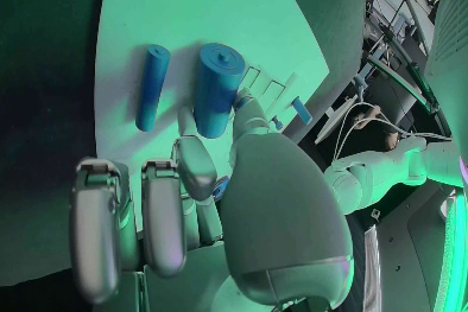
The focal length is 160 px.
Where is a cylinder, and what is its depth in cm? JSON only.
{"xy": [157, 57], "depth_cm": 8.0}
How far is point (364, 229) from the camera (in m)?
1.948
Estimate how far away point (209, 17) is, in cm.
9.3
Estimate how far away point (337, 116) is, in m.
1.296
